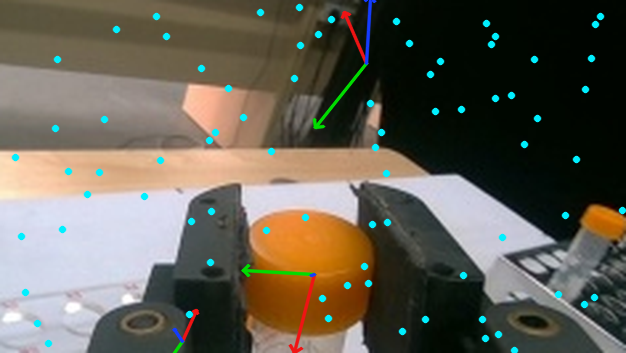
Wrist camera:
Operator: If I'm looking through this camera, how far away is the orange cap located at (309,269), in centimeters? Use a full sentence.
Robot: Along the camera's viewing axis, the orange cap located at (309,269) is 10 centimetres out.
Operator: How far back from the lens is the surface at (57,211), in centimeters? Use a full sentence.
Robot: Seen from the camera, the surface at (57,211) lies at a depth of 37 centimetres.
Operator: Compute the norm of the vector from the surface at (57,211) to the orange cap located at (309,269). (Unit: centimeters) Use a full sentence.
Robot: The straight-line distance between the surface at (57,211) and the orange cap located at (309,269) is 32 centimetres.
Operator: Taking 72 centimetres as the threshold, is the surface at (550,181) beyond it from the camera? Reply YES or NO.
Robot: YES
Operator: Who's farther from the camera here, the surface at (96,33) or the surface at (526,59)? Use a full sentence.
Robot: Of the surface at (96,33) and the surface at (526,59), the camera is farther from the surface at (96,33).
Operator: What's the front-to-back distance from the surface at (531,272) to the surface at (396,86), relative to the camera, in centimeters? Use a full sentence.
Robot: Depth-wise, the surface at (396,86) exceeds the surface at (531,272) by 125 centimetres.
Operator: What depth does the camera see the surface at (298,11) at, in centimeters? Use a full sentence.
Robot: The range from the camera to the surface at (298,11) is 184 centimetres.
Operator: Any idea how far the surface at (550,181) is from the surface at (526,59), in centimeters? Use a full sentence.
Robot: The distance separating the surface at (550,181) and the surface at (526,59) is roughly 27 centimetres.
